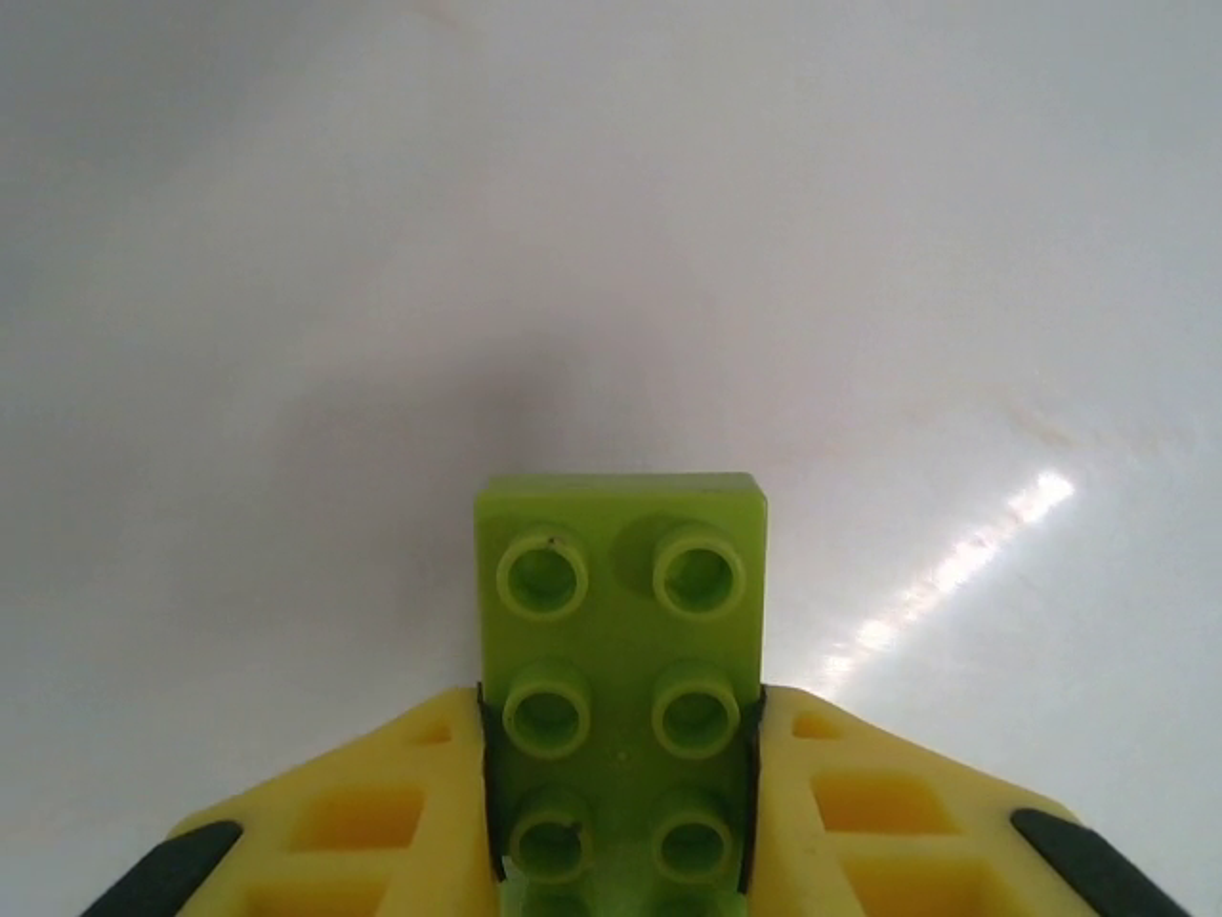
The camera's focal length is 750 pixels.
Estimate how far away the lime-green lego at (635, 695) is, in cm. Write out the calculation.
Actual size ≈ 3.0 cm
Opposite edges: (484, 697), (758, 694)
Apparent size = √((758 − 484)² + (697 − 694)²) = 274 px
Distance = focal length × actual size / apparent size = 750 × 3.0 / 274 = 8.2 cm
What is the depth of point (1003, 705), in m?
0.134
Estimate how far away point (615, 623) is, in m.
0.081
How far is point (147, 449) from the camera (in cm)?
11.8
